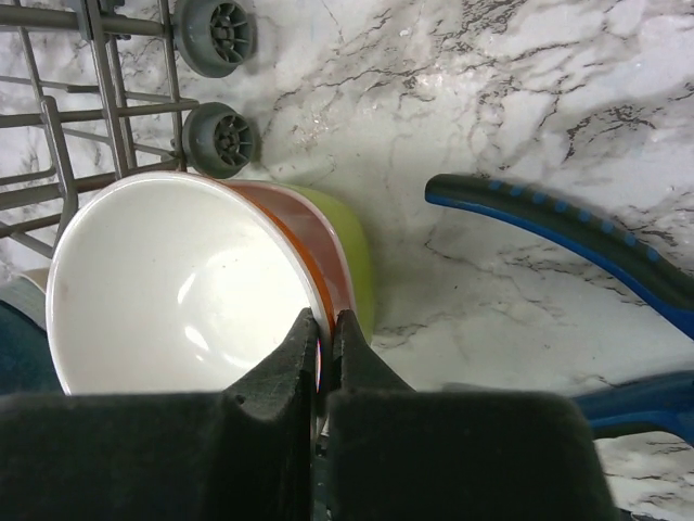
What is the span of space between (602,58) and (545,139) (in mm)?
28

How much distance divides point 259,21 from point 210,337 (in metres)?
0.146

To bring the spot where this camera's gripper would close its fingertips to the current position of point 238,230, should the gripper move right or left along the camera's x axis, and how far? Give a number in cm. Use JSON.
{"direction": "left", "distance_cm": 3.9}

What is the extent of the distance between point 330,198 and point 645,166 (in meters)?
0.121

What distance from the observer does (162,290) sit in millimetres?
182

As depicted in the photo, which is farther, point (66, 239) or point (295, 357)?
point (66, 239)

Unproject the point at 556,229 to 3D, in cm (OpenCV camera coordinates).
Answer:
(6.7, -1.1, 13.6)

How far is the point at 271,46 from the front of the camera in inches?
7.68

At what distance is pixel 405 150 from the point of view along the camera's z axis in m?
0.177

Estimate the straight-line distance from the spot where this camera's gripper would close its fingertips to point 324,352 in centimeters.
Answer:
4.6

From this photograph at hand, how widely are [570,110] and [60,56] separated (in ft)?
1.076

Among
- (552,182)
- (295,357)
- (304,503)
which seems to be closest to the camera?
(304,503)

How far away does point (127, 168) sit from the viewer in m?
0.164

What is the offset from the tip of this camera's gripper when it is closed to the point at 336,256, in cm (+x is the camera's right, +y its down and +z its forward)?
(0.1, -2.2, 0.7)

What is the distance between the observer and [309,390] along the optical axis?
80 millimetres

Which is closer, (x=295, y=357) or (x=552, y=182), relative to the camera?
(x=295, y=357)

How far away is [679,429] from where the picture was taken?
136mm

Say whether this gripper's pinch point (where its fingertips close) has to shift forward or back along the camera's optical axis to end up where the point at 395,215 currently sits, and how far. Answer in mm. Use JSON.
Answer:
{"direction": "forward", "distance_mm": 41}

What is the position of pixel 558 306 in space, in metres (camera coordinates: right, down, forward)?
(0.081, 0.017, 0.164)

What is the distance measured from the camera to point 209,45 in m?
0.177

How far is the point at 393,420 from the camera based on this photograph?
32 mm

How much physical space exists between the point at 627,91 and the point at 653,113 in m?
0.010

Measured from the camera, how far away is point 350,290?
15.6 centimetres

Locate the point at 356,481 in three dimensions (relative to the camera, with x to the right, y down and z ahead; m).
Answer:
(0.000, 0.015, 0.030)

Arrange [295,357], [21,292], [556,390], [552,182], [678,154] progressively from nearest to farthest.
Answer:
1. [295,357]
2. [678,154]
3. [552,182]
4. [556,390]
5. [21,292]

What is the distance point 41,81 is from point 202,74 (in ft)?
0.670

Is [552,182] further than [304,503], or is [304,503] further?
[552,182]
